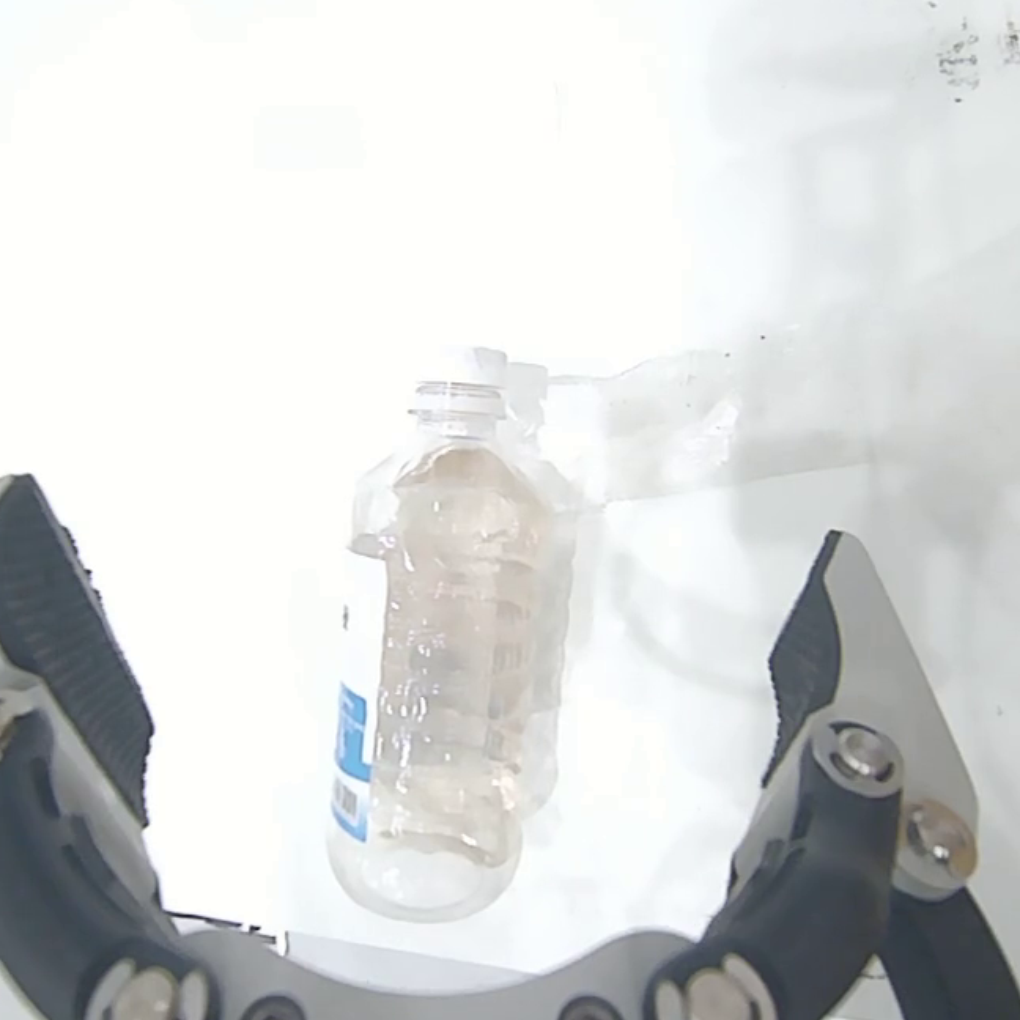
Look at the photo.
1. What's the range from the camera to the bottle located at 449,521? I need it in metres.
0.244 metres
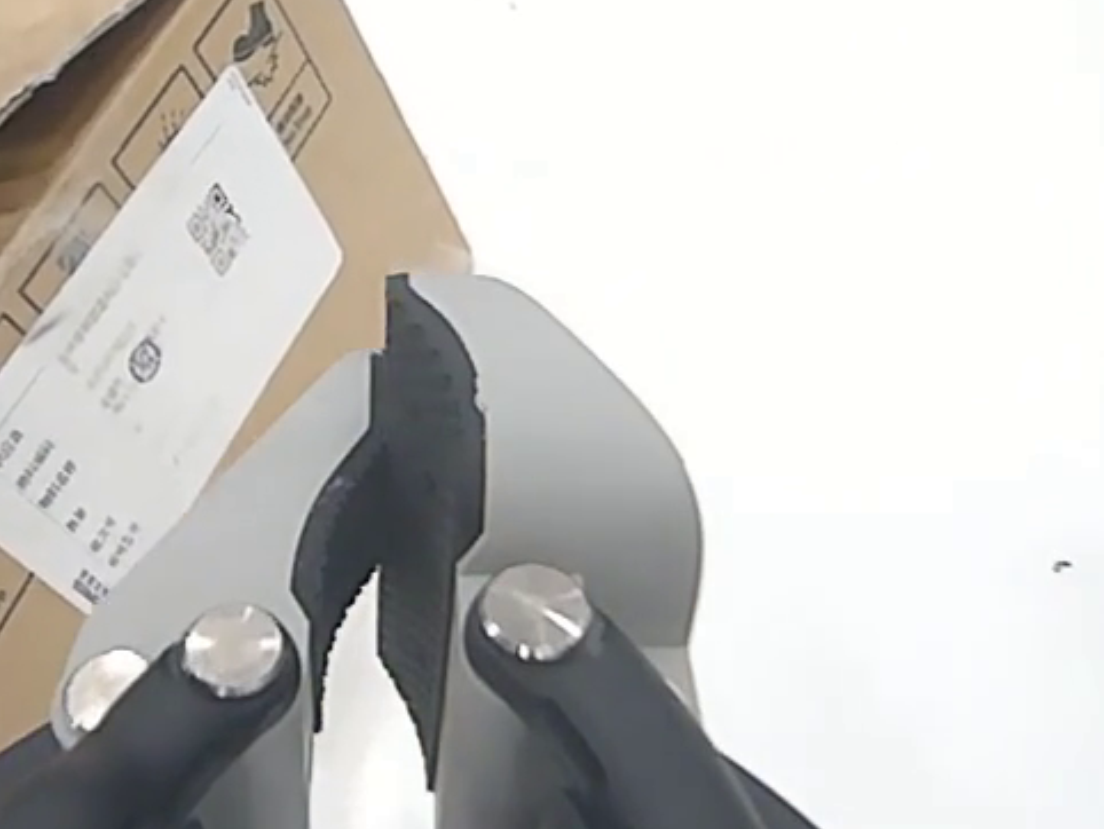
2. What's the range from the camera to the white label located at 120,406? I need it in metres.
0.270 metres
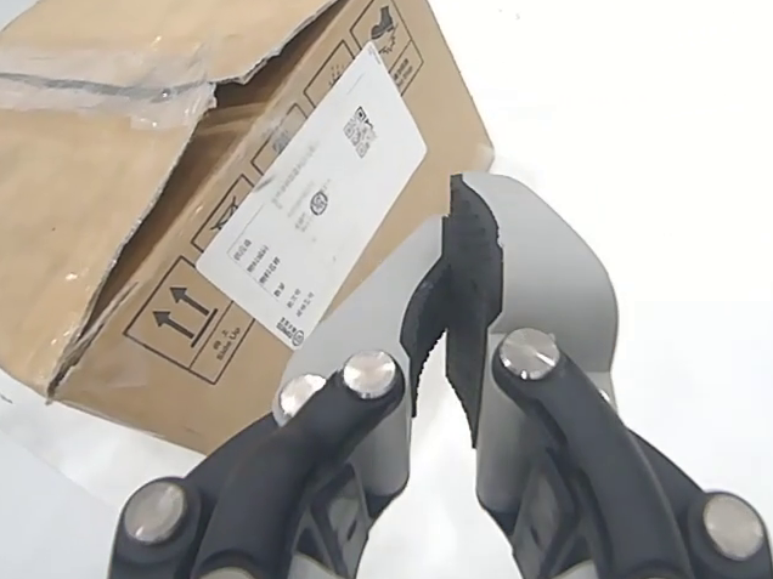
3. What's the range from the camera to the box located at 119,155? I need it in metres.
0.230 metres
